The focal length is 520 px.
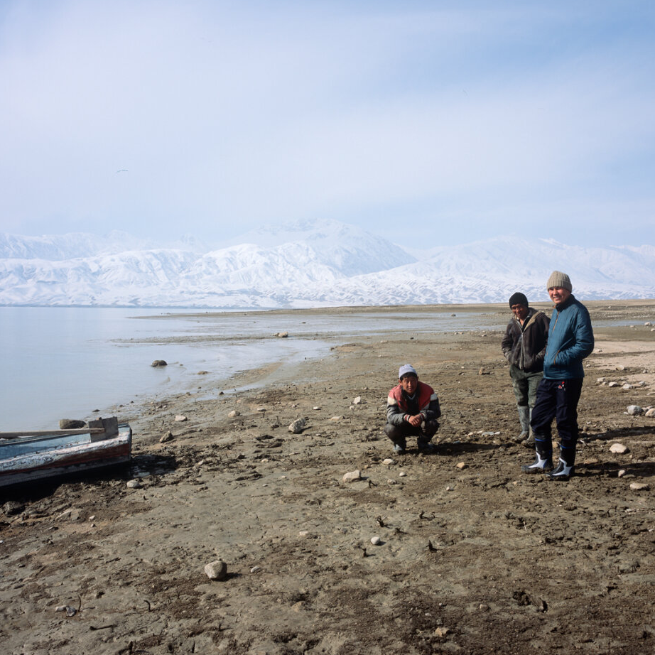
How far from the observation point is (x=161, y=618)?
148 inches

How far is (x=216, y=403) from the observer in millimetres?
13087

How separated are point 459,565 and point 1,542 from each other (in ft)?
15.0

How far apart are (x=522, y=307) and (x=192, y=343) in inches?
1176

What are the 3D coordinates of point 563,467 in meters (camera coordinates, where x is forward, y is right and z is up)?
(5.85, 2.64, -1.57)

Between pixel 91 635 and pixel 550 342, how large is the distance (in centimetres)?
515

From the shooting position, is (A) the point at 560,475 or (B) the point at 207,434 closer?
(A) the point at 560,475

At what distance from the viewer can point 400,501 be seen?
559cm

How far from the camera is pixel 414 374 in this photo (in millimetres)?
7061

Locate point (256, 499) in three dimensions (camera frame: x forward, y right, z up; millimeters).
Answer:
(6008, -809, -1951)

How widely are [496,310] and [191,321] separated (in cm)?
4379

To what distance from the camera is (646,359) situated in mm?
15399

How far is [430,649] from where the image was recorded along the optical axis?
3153 millimetres

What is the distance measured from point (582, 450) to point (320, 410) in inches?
211

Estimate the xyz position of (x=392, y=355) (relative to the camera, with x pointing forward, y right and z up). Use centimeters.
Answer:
(2161, 269, -117)

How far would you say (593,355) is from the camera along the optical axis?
1767 cm

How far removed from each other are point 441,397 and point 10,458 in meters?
8.16

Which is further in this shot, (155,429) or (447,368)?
(447,368)

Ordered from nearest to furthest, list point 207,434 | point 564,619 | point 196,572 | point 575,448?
point 564,619 < point 196,572 < point 575,448 < point 207,434

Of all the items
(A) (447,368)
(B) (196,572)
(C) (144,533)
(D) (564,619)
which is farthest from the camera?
(A) (447,368)

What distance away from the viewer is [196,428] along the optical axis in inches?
403

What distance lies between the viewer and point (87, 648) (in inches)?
138

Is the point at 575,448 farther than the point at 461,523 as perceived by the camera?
Yes
